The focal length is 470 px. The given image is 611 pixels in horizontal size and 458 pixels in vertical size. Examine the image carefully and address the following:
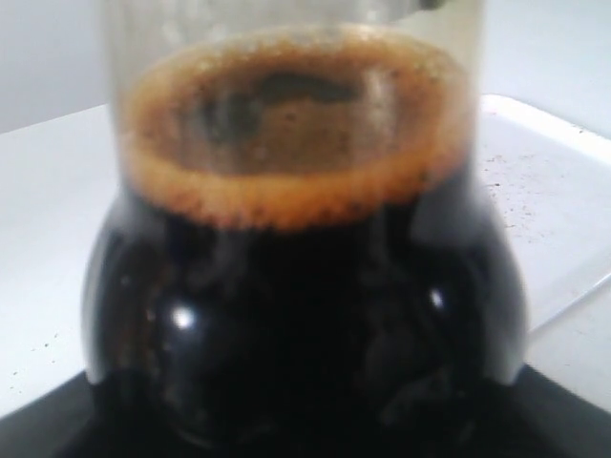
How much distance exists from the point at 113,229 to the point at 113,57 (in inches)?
8.26

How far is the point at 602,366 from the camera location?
0.221 metres

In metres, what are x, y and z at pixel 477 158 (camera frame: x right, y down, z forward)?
(0.134, -0.038, 0.365)

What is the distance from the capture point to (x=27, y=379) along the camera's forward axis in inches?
9.90

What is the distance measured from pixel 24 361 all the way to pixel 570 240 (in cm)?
32.3

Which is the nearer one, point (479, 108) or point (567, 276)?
point (567, 276)

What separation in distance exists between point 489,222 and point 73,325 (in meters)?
0.266

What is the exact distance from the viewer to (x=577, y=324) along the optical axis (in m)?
0.242

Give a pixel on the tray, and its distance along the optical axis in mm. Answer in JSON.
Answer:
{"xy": [554, 182], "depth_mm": 332}

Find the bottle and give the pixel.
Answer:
(305, 287)

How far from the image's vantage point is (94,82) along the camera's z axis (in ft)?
1.577

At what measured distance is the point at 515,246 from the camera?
0.290 m

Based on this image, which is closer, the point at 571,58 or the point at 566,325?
the point at 566,325

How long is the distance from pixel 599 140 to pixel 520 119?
6.2 cm

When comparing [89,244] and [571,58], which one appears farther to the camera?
[571,58]

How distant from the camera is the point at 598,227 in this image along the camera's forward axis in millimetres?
295

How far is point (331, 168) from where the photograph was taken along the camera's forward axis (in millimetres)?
383

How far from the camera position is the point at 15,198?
1.254 ft

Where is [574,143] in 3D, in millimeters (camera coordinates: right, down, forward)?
(206, -49, 362)
